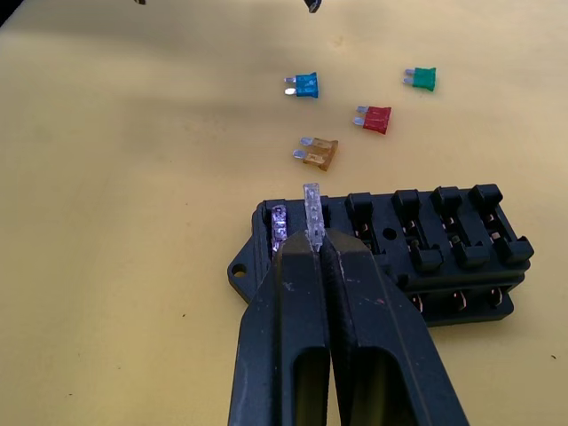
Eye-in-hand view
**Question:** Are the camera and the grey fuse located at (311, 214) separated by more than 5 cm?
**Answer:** yes

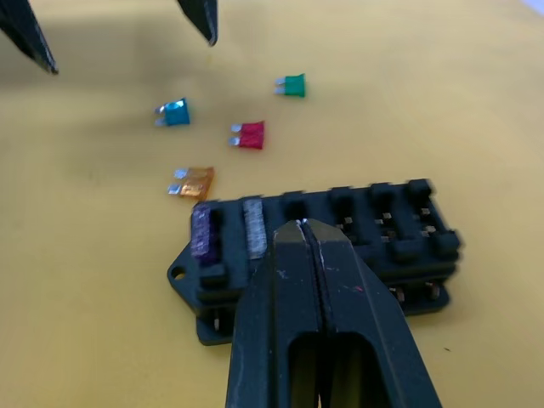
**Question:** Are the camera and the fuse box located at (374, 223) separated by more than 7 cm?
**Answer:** yes

